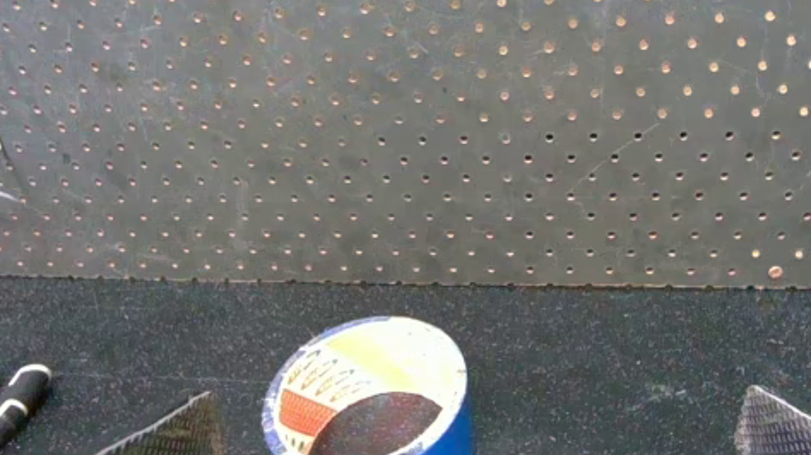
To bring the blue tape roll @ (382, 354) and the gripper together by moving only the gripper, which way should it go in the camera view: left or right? Left
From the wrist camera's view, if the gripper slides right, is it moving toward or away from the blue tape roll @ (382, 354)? Away from
